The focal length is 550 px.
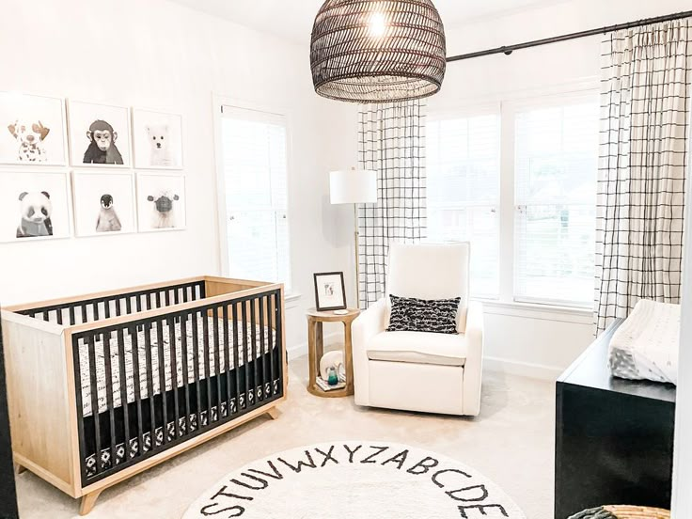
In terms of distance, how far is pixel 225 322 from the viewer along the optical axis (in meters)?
2.92

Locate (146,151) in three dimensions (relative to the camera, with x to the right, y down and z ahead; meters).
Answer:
(-1.25, -0.67, 3.43)

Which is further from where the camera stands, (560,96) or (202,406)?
(560,96)

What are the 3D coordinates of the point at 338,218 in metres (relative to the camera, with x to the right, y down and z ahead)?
(-0.06, -0.37, 4.96)

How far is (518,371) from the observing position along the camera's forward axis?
407 cm

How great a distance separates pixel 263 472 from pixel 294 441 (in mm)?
370

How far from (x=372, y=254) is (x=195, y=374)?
222cm

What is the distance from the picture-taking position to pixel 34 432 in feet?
8.16

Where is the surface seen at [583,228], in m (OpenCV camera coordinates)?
(1.62, -0.21, 3.72)

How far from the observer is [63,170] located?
9.90 ft

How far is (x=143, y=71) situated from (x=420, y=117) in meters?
2.04

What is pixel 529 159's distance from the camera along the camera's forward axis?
12.8 feet

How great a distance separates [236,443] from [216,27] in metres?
2.78

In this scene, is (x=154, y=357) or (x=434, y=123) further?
(x=434, y=123)

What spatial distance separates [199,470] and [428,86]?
2105 millimetres

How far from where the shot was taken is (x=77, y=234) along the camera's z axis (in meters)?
3.11

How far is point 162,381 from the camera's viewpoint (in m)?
2.60

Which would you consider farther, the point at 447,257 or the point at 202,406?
the point at 447,257

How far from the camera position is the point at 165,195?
11.7 feet

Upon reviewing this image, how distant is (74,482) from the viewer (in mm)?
2277

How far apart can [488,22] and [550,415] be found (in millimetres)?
2749
